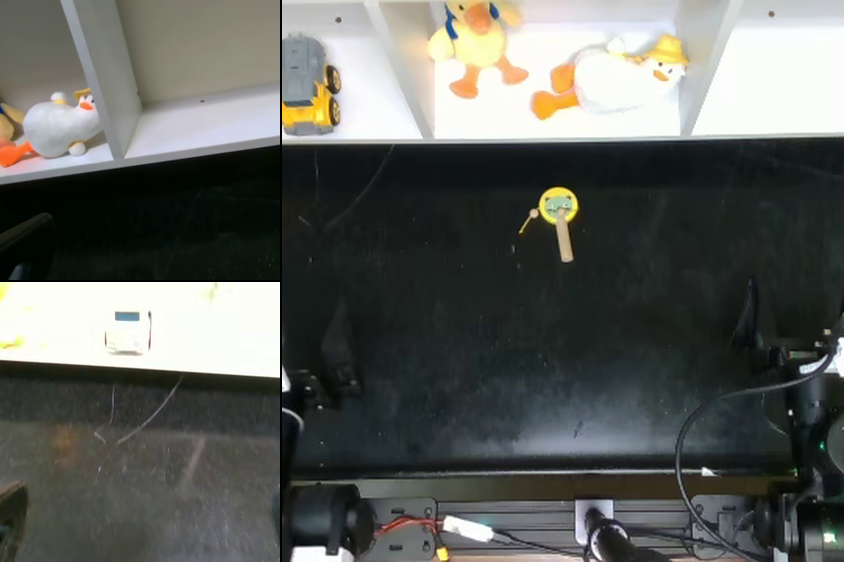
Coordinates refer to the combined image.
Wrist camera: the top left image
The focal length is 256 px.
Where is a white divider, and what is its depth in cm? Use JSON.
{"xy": [105, 78], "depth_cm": 29.7}
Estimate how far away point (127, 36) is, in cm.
43.1
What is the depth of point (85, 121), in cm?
33.1
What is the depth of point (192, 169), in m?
0.427
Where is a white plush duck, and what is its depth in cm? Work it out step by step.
Position in the image: (57, 127)
Endpoints: (42, 103), (50, 156)
Size in the image = sqrt((50 - 42)^2 + (156 - 103)^2) = 54 px
True size ≈ 7.3 cm
Depth = focal length * true size / size in the image = 256 * 7.3 / 54 = 34.6 cm
